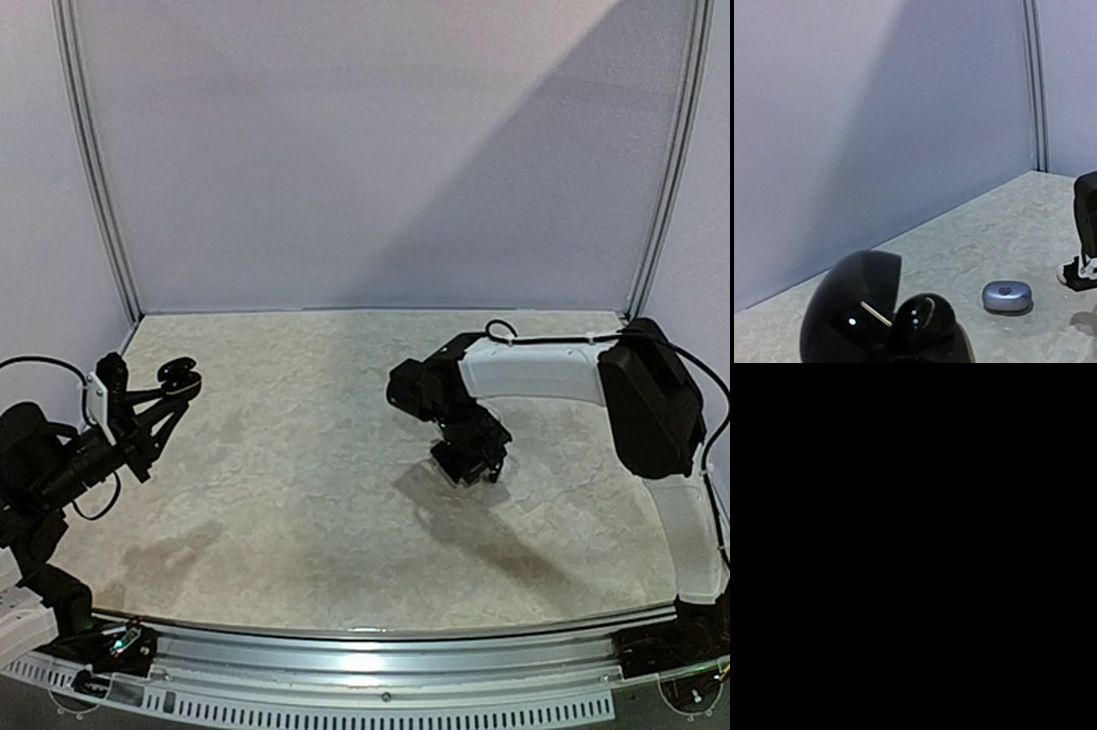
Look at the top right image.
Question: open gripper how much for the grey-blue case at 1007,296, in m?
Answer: 0.044 m

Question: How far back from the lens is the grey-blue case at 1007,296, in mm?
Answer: 500 mm

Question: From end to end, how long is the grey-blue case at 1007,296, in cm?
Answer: 6.1 cm

